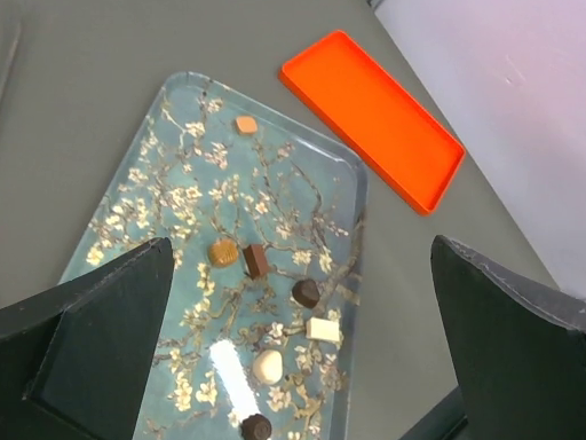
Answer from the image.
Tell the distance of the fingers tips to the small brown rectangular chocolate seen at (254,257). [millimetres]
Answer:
348
